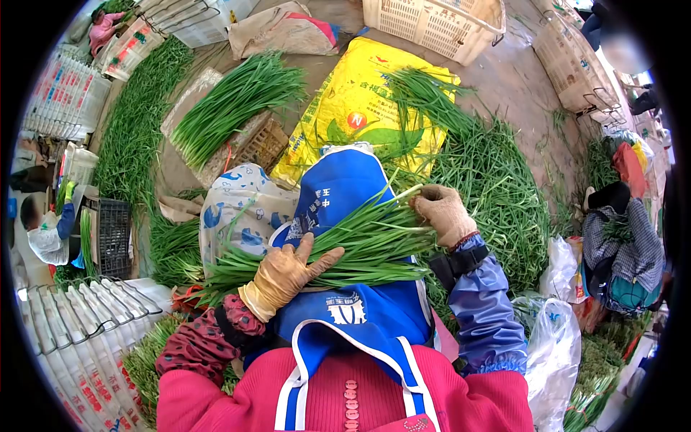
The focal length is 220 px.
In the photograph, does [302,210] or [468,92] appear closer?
[302,210]

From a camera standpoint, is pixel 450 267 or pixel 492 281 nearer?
pixel 492 281

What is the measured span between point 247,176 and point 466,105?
94.9cm

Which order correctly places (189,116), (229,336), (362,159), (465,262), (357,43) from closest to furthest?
1. (229,336)
2. (465,262)
3. (362,159)
4. (189,116)
5. (357,43)

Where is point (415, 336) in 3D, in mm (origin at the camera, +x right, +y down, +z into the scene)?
(104, 170, 282)

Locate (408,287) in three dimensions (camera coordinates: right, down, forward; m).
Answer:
(0.120, 0.123, 0.390)

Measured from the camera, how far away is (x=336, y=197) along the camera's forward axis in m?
0.382

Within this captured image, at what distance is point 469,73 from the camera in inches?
32.92

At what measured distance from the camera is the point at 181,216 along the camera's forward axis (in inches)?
30.24

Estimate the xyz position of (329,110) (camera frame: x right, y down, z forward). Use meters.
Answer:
(-0.059, -0.449, 0.815)

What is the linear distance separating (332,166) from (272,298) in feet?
0.828

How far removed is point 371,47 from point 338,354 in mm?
1129

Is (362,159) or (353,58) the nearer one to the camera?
(362,159)

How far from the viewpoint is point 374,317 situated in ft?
0.927

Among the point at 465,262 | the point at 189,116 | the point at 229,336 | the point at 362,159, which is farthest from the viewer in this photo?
the point at 189,116

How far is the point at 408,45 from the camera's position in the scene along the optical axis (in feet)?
2.713

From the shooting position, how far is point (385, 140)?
2.659 ft

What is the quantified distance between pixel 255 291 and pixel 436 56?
1.246 metres

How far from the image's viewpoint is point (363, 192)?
0.381m

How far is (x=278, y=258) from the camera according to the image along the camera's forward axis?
31.3cm

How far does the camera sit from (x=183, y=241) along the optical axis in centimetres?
77.2

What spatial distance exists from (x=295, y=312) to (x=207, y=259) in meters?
0.207

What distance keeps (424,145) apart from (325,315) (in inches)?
28.60
